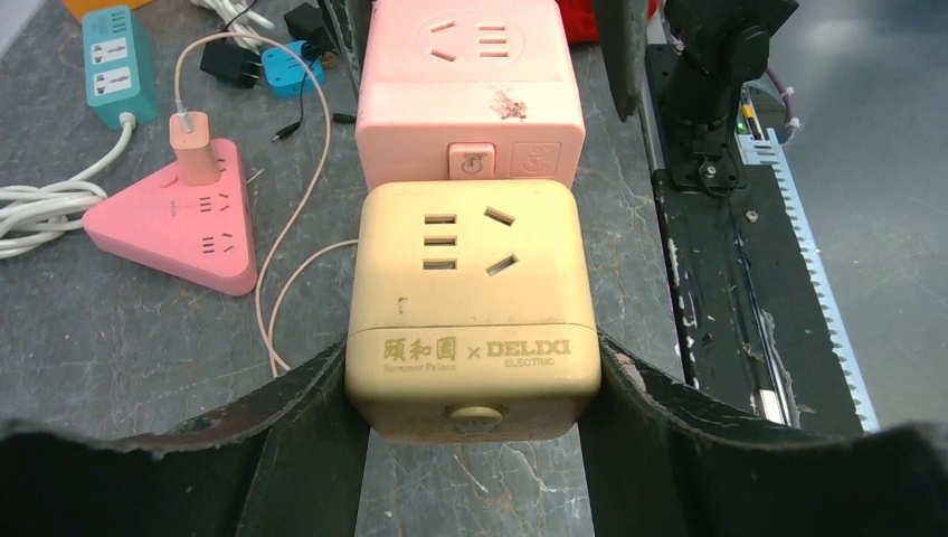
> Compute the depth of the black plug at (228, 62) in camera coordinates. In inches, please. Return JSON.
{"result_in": 19.5}
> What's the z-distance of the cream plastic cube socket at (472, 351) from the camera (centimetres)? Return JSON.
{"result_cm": 10.1}
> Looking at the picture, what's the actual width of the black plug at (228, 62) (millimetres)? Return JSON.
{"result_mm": 41}
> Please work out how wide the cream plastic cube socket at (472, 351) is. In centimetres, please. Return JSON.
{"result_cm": 5.3}
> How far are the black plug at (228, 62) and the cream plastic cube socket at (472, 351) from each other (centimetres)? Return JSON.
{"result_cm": 52.7}
